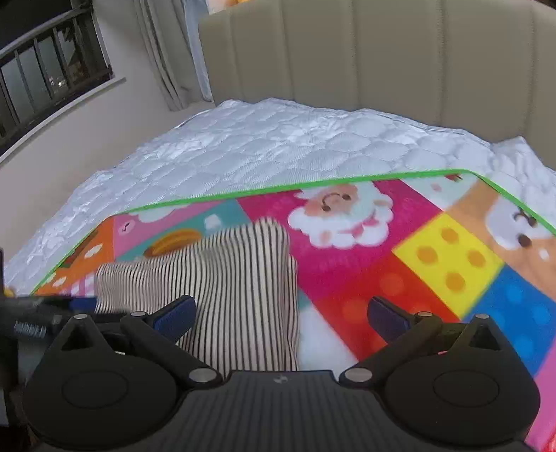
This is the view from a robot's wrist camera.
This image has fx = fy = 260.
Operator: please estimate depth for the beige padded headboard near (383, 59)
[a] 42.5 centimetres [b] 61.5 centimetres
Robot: a
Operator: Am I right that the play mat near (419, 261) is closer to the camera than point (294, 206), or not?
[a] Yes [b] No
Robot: a
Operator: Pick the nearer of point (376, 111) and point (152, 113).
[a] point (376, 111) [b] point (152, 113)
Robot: a
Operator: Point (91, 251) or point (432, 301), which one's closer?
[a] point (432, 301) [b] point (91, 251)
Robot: a
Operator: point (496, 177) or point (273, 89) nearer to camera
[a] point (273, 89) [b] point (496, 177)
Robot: b
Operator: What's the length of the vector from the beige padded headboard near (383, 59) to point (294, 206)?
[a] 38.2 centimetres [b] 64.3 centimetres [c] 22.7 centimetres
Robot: a
